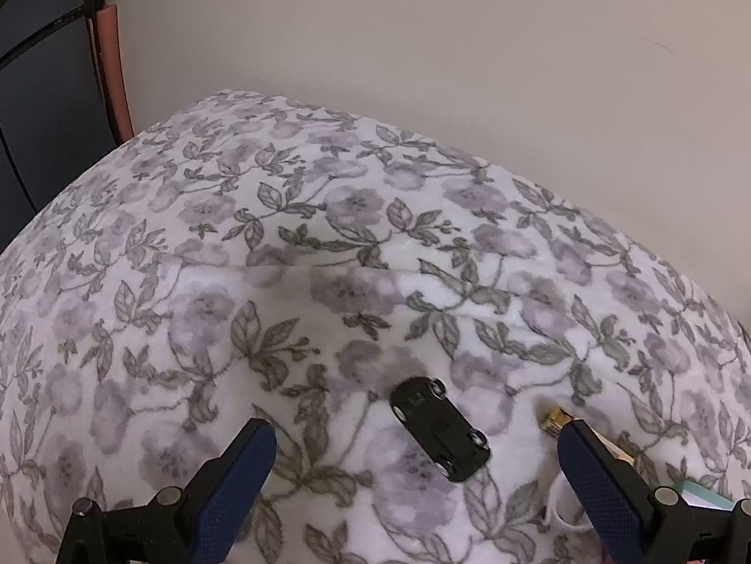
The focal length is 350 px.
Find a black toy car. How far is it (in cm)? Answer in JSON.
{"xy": [459, 448], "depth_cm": 20.2}
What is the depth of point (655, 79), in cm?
25.9
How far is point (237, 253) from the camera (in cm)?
29.6
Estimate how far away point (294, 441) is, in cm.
21.5
